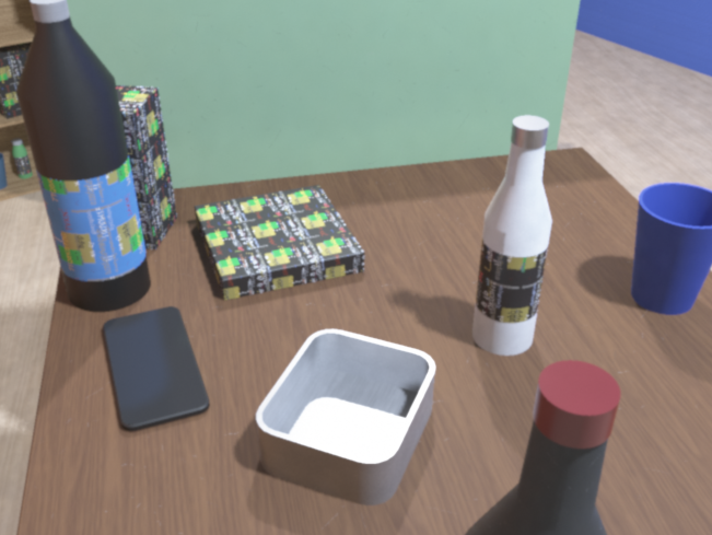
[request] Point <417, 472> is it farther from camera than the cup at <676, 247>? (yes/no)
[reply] no
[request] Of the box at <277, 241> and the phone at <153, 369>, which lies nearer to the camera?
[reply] phone
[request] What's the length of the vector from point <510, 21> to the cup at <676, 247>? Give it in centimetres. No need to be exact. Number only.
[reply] 50
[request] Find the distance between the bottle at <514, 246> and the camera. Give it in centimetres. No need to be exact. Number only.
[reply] 70
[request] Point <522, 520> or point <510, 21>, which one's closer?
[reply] point <522, 520>
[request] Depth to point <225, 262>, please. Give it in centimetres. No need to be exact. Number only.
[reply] 85
